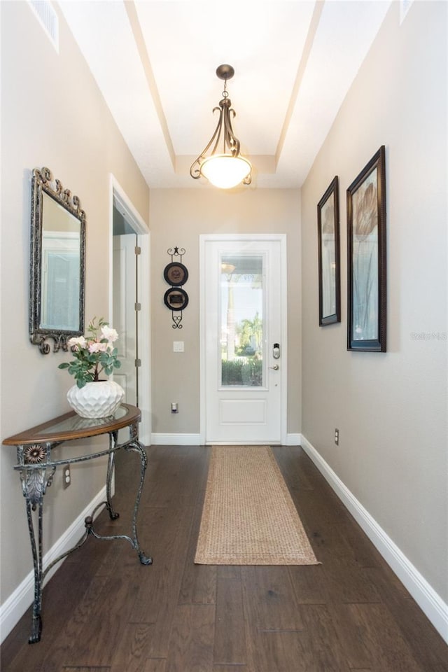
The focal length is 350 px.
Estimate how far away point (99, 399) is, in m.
1.612
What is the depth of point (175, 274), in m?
3.674
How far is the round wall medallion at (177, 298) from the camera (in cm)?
368.0
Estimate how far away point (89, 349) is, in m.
1.635
